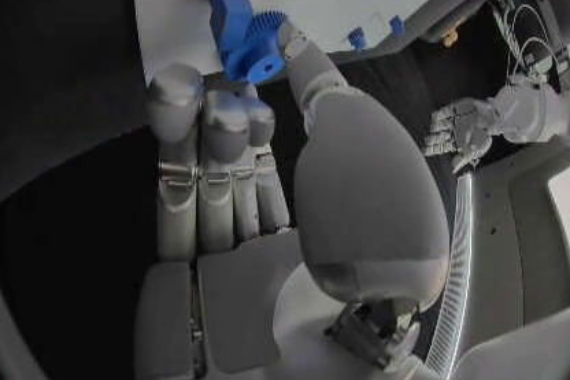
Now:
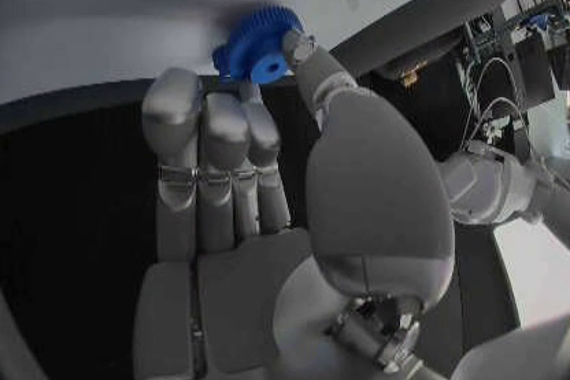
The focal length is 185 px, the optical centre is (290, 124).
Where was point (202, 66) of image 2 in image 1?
[339, 45]
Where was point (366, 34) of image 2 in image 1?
[423, 7]
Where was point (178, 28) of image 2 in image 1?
[348, 18]
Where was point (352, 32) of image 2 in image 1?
[418, 8]
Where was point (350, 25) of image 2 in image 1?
[418, 4]
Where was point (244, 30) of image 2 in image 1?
moved
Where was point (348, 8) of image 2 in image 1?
out of view
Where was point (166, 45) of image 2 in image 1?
[336, 30]
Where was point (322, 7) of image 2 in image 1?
out of view
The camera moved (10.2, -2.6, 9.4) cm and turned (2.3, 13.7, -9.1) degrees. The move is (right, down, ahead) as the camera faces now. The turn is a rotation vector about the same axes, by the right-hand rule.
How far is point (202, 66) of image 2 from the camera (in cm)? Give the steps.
Match in image 1: (339, 45)
Lens distortion: too large to triangulate
Estimated depth: about 15.5 cm
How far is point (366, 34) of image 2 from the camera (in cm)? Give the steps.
Match in image 1: (423, 7)
Lens distortion: too large to triangulate
Estimated depth: about 26.0 cm
